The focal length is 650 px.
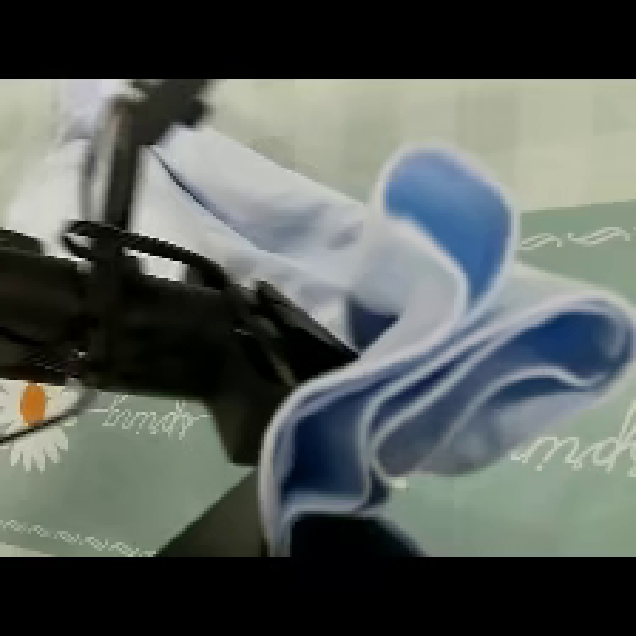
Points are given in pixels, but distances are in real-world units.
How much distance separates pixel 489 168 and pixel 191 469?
12.07 inches

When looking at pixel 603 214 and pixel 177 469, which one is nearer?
pixel 603 214

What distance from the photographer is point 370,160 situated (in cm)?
45.5

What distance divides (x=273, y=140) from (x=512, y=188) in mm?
186

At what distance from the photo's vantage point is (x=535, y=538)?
0.38 m

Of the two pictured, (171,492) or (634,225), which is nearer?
(634,225)

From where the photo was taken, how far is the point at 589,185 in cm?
38.1

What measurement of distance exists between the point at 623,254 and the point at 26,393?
51.3 cm

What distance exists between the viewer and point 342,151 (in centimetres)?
46.7

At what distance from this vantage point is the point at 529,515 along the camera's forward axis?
1.252ft

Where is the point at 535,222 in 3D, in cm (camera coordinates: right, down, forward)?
(15.7, -7.9, 39.5)

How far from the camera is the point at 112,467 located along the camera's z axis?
21.99 inches

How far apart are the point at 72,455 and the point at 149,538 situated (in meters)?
0.11

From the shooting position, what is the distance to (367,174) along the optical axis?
45.5 centimetres

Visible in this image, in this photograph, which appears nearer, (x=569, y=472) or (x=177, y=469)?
(x=569, y=472)

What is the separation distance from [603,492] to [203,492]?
0.915 feet

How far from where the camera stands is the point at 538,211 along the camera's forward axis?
394 mm

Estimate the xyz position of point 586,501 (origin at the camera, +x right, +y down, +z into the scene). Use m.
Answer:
(0.174, 0.083, 0.367)

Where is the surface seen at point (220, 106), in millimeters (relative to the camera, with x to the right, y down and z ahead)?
(-45, -200, 528)

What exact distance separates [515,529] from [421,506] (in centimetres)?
5.8

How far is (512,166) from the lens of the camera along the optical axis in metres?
0.40
